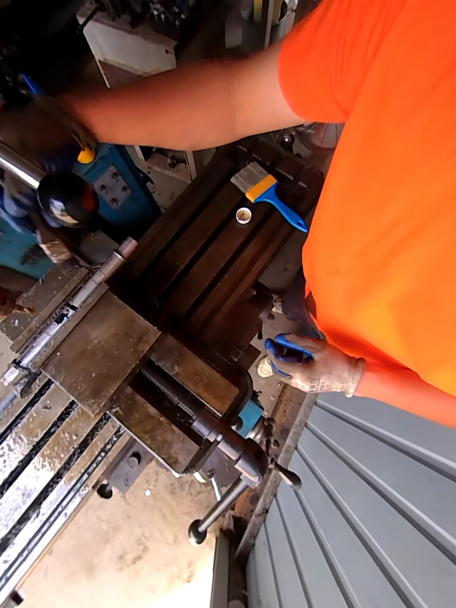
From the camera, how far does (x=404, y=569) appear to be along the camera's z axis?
1.503 feet

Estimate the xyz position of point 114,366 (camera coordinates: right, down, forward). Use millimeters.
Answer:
(-168, 92, 349)

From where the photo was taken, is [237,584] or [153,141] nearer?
[153,141]

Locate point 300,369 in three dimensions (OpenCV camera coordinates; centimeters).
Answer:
(10.8, 9.8, 35.3)

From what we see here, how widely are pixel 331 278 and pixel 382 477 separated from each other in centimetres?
58.6

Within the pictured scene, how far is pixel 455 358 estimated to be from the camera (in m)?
0.228

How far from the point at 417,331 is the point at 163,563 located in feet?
5.163

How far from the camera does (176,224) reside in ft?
1.684

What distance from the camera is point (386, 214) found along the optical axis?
0.225 metres

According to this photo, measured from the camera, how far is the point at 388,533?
0.533m

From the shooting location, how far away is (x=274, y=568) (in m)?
0.785

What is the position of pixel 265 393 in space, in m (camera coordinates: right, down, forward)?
(0.209, 0.502, 1.324)

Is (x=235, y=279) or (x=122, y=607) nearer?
(x=235, y=279)

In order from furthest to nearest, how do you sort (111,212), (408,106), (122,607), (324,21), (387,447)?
1. (122,607)
2. (111,212)
3. (387,447)
4. (324,21)
5. (408,106)

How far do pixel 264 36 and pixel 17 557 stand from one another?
9.317ft

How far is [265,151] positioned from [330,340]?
17.72 inches

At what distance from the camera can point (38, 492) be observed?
0.413 meters

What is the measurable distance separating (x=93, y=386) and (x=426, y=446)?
711 millimetres

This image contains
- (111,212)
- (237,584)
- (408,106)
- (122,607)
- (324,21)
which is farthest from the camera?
(122,607)

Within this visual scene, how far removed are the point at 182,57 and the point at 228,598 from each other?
80.22 inches

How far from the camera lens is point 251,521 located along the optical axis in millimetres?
1042

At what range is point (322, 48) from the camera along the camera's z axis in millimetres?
225

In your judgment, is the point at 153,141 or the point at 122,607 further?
the point at 122,607
